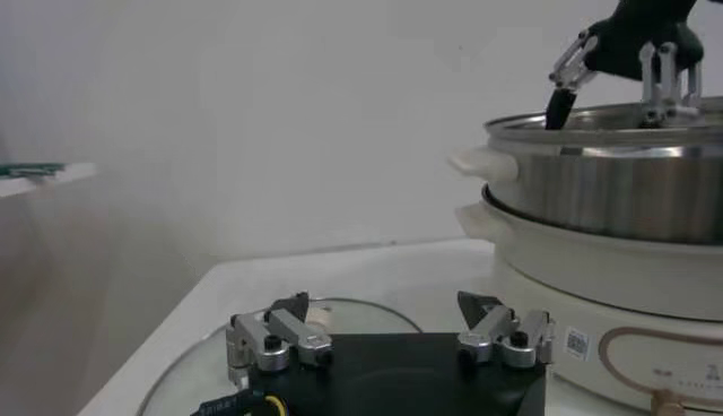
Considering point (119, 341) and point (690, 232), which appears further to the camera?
point (119, 341)

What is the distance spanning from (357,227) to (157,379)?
0.379m

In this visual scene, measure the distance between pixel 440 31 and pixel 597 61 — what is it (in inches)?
12.30

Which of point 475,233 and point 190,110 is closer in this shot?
point 475,233

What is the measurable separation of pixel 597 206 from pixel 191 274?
66.2 centimetres

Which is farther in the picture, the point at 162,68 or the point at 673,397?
the point at 162,68

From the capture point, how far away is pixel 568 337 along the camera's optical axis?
300mm

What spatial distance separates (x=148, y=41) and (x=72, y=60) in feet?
0.417

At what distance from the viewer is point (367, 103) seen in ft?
2.001

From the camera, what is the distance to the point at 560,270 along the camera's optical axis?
0.298 m

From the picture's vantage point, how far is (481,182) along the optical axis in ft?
2.125

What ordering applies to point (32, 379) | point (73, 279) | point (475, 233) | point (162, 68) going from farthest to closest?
1. point (32, 379)
2. point (73, 279)
3. point (162, 68)
4. point (475, 233)

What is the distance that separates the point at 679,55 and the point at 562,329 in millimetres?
227

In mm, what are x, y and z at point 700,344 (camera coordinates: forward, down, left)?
(248, 89, -226)

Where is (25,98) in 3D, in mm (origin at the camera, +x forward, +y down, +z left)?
(599, -183, 554)

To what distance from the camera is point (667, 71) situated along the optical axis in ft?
0.900

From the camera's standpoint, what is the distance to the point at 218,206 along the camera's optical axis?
655 millimetres

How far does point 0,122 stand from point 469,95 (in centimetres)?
77.6

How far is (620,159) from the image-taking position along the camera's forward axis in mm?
240

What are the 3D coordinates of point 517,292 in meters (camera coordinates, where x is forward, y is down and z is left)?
(0.345, 0.075, -0.143)

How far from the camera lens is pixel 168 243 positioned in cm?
67.4

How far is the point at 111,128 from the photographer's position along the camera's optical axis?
0.615 m

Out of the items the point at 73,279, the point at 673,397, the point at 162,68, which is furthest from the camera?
the point at 73,279
